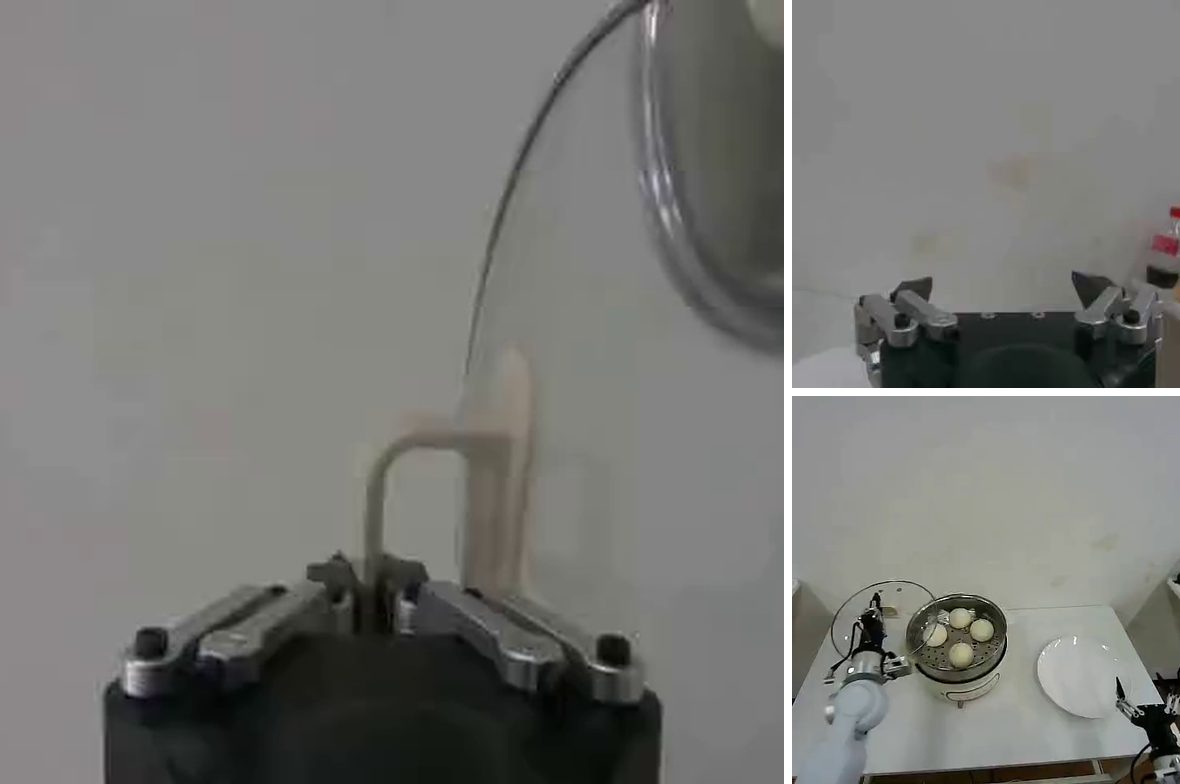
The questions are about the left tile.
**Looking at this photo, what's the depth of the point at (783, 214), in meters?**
0.290 m.

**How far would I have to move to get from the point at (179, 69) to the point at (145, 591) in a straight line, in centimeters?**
39.0 cm.

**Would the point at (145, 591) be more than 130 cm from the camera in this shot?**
No.

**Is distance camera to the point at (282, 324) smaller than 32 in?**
Yes.

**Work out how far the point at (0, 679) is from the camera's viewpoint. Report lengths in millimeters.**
557 mm.

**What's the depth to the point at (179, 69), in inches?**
18.4 in.

